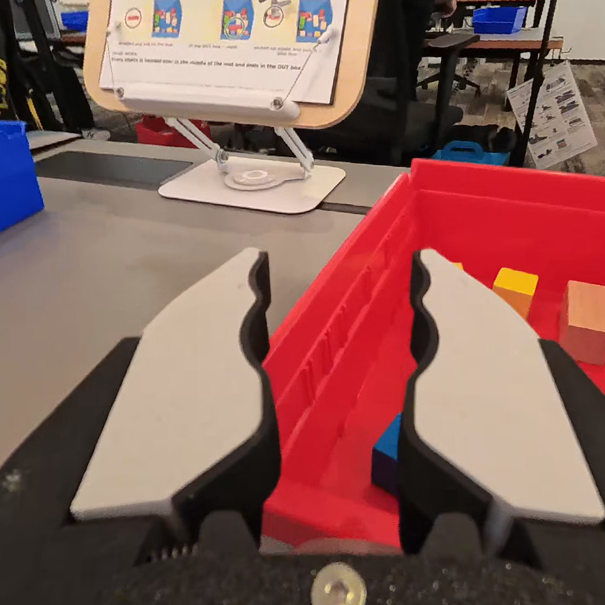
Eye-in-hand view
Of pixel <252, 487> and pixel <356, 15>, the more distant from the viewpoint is pixel <356, 15>.
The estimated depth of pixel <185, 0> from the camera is 48.5 cm.
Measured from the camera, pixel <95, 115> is 402.9 cm away.
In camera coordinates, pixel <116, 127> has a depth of 372.1 cm.
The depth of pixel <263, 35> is 45.4 cm.
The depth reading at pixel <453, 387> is 7.9 cm.
